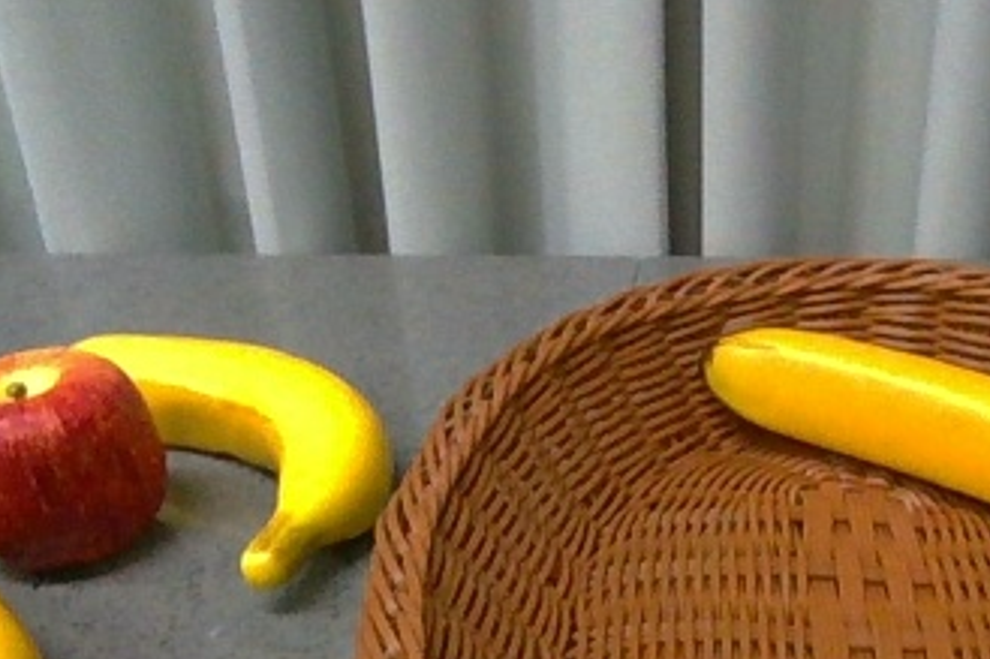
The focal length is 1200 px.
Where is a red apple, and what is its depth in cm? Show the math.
Pixel: (43, 455)
Opposite edges: (3, 355), (83, 563)
Size in pixels = √((83 − 3)² + (563 − 355)²) = 223 px
Physical size ≈ 7.4 cm
Distance = focal length × physical size / size in pixels = 1200 × 7.4 / 223 = 39.8 cm
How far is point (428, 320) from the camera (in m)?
0.585
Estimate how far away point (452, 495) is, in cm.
32.4
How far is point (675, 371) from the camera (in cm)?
43.1
